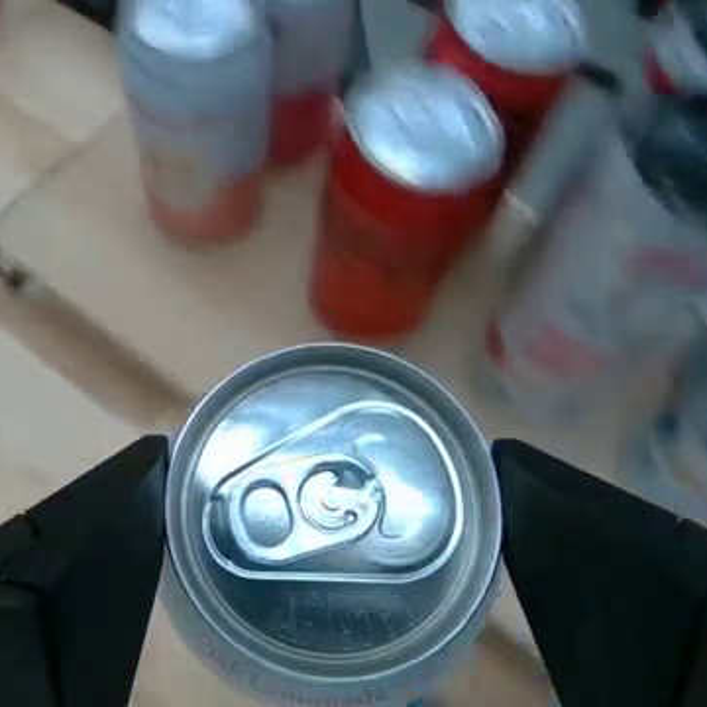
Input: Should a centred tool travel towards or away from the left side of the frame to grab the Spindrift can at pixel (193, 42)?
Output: towards
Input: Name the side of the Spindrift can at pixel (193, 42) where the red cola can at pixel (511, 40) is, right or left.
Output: right
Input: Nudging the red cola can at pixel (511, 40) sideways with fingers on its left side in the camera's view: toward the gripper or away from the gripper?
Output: away from the gripper
